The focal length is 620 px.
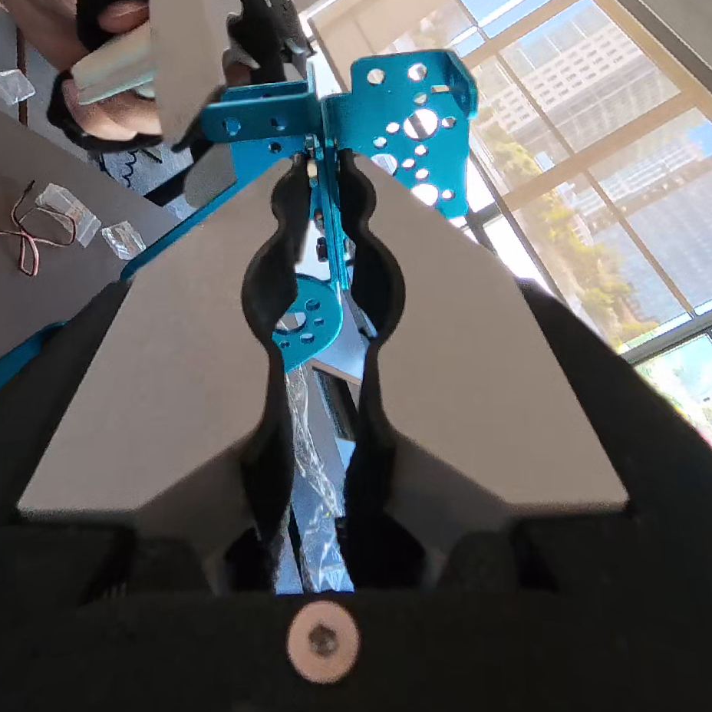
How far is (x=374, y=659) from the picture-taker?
57 millimetres

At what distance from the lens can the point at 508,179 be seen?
4.013 m

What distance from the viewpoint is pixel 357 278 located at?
10.9 centimetres

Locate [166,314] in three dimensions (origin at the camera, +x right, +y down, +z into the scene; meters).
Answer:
(-0.027, -0.007, 0.089)

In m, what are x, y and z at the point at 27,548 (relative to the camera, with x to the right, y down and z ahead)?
(-0.032, 0.017, 0.066)

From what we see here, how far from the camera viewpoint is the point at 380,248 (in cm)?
10.0

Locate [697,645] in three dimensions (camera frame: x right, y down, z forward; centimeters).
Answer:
(2.9, 2.3, 6.2)

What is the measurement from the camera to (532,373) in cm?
8.3

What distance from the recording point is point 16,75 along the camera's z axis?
3.760 feet

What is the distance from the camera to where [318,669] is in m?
0.060

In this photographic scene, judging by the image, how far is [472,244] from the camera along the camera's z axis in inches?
3.98

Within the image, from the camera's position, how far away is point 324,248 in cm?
15.0
